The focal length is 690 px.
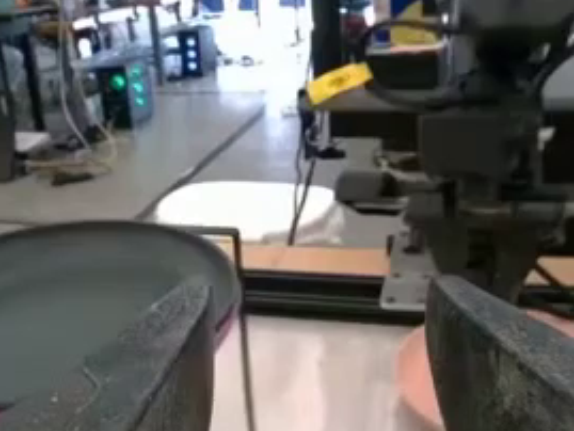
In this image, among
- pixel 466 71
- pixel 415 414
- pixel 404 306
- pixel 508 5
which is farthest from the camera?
pixel 404 306

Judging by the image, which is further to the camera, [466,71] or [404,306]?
[404,306]

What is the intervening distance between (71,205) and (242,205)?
1981 mm

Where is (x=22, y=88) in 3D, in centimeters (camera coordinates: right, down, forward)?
(-160.5, -77.0, 409.9)

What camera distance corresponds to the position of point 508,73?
1.348ft

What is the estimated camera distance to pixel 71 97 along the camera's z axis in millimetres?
4162

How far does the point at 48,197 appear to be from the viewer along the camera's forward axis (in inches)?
133.60

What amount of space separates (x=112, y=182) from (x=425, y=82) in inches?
110.02

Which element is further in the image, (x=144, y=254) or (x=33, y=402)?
(x=144, y=254)

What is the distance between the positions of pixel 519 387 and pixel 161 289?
33.3 centimetres

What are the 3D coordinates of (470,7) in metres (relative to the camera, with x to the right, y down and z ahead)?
(0.097, -0.110, 0.366)

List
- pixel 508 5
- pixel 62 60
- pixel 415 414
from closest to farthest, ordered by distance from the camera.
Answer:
pixel 508 5, pixel 415 414, pixel 62 60

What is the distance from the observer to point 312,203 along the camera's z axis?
1467 millimetres

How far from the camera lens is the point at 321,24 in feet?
3.302

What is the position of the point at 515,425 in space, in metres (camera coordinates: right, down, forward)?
(0.025, 0.023, 0.077)

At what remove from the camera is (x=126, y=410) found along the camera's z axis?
0.214ft

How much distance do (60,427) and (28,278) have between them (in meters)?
0.367

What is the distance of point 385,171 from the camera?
17.48 inches

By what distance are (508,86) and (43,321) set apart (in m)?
0.297

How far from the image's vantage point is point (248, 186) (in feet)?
5.395

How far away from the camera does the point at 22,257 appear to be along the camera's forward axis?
16.20 inches

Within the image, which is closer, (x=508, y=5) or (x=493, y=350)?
(x=493, y=350)

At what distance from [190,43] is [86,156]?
141.6 cm
